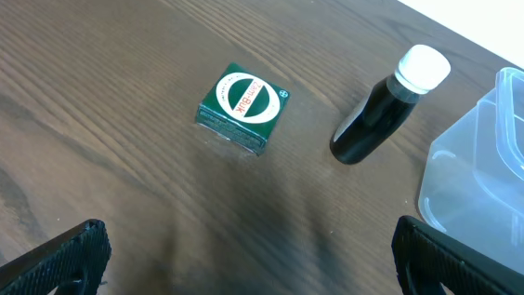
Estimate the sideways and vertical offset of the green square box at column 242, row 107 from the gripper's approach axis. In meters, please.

0.002m to the left; 0.022m down

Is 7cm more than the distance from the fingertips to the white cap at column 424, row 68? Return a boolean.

false

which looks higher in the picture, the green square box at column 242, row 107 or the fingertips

the green square box at column 242, row 107

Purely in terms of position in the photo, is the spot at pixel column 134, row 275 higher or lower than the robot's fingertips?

lower

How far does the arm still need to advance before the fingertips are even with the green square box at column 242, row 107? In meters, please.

0.160m

